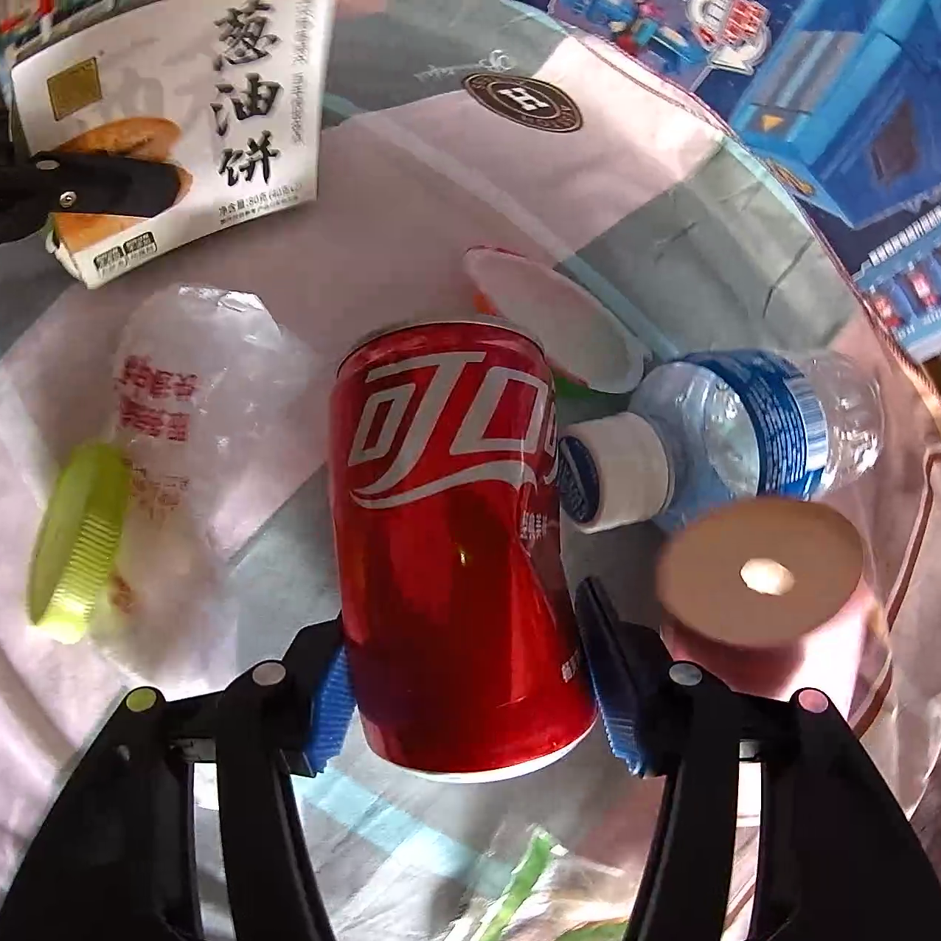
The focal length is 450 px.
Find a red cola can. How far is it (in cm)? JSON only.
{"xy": [454, 546], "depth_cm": 7.8}
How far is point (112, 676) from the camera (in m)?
0.093
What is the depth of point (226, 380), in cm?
9.2
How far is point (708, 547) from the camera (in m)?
0.095
